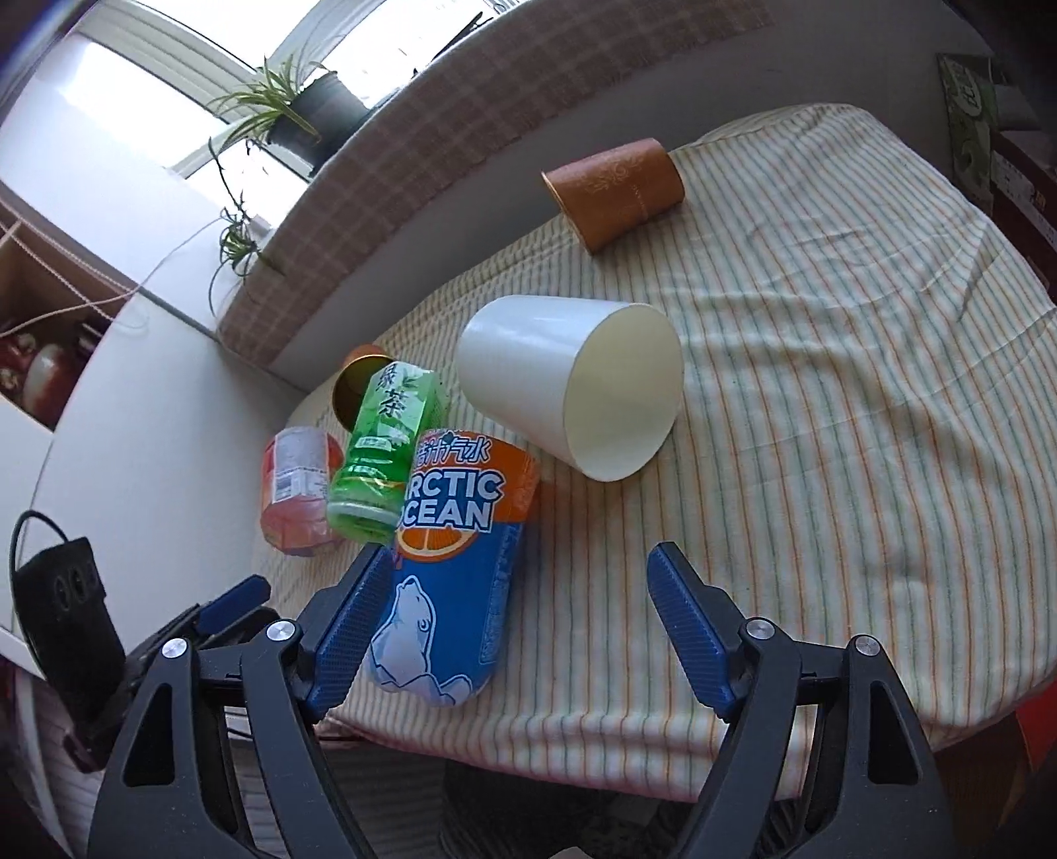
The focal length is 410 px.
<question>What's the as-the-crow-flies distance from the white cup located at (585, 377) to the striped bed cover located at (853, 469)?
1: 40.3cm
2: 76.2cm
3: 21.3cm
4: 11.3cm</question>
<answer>4: 11.3cm</answer>
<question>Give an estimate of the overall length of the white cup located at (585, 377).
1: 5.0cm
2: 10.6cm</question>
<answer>2: 10.6cm</answer>
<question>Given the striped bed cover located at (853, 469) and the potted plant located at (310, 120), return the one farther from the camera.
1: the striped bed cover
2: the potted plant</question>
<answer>2: the potted plant</answer>
